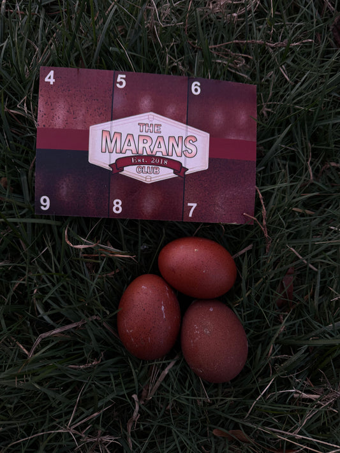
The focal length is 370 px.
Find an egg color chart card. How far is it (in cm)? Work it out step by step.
Position in the image: (144, 147)
Edge pixels: (37, 136), (255, 157)
Size in pixels = sqrt((255 - 37)^2 + (157 - 136)^2) = 219 px
Real size ≈ 15.6 cm
Depth = focal length * real size / size in pixels = 370 * 15.6 / 219 = 26.4 cm
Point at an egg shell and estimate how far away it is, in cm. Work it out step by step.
Position in the image: (148, 317)
Edge pixels: (148, 359), (149, 274)
Size in pixels = sqrt((149 - 148)^2 + (359 - 274)^2) = 85 px
Real size ≈ 5.4 cm
Depth = focal length * real size / size in pixels = 370 * 5.4 / 85 = 23.5 cm
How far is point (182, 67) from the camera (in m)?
0.271
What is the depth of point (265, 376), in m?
0.260
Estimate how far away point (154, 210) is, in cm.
26.3
